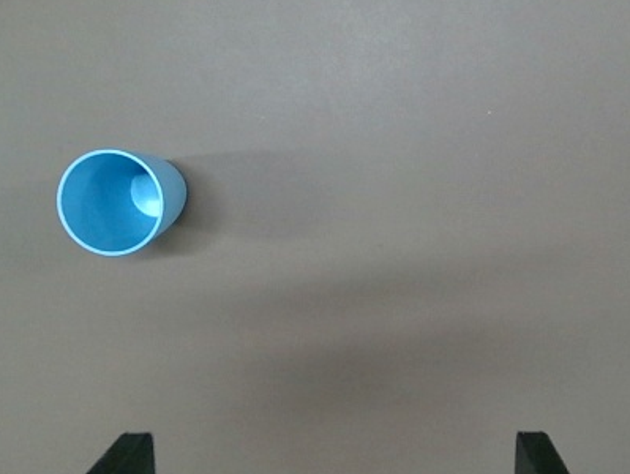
Give the depth of the spot at (354, 274) relative to the camera. No need to be exact.
Approximately 58 centimetres
Range to the spot at (453, 275)? No need to be exact.
Approximately 57 centimetres
Determine whether the spot at (146, 108) is located at a distance greater than 30 centimetres from the camera.
Yes
If I drew a straight line from the spot at (146, 108) to the spot at (354, 274), how long would it be? No need to be exact.
Approximately 24 centimetres
Please tell me the depth of the spot at (329, 436) as seen from the camera. No need to be exact.
Approximately 61 centimetres
Would the spot at (408, 349) be more than 100 centimetres from the camera in this shot?
No
